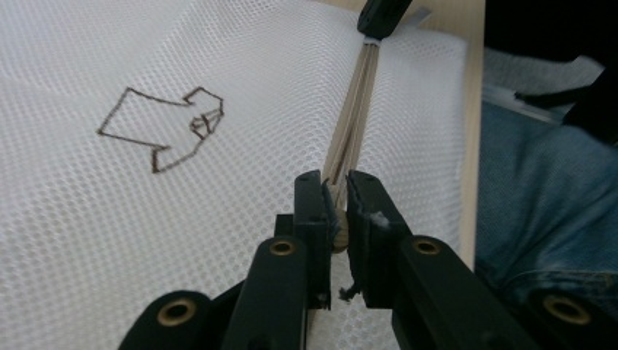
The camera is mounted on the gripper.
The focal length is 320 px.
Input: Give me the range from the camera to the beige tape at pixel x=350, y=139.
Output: 19.0 centimeters
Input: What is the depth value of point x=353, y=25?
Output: 24.6 centimeters
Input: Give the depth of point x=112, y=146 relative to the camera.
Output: 17.0 centimeters
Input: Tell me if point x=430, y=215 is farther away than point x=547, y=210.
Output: no
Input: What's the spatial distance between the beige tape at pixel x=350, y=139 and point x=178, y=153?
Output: 9.8 centimeters
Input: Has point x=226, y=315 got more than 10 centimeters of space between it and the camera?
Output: no
